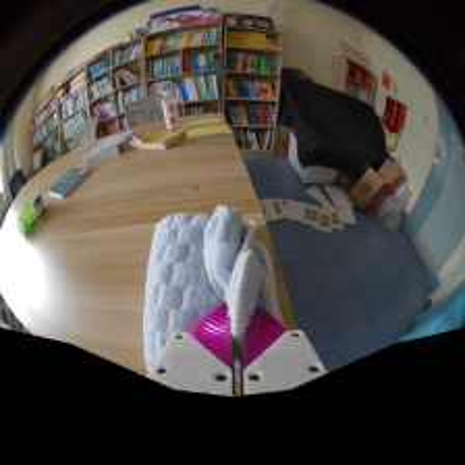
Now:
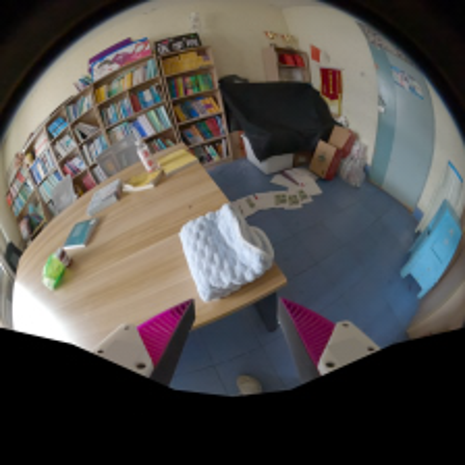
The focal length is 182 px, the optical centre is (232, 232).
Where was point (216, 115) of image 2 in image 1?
[270, 102]
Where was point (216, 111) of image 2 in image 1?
[271, 98]
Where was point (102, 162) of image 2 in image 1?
[131, 114]
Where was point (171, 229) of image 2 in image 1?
[154, 212]
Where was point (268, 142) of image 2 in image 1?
[317, 148]
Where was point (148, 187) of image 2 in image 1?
[158, 148]
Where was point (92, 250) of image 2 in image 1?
[66, 205]
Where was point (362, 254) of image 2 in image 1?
[374, 307]
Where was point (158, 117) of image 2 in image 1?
[207, 84]
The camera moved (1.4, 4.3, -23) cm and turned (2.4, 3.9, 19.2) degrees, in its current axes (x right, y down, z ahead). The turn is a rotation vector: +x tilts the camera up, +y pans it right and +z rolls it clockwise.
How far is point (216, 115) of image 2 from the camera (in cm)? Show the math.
Match in image 1: (270, 102)
Lens distortion: too large to triangulate
Depth ≈ 197.1 cm
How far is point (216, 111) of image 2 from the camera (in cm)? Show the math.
Match in image 1: (271, 98)
Lens distortion: too large to triangulate
Depth ≈ 190.2 cm
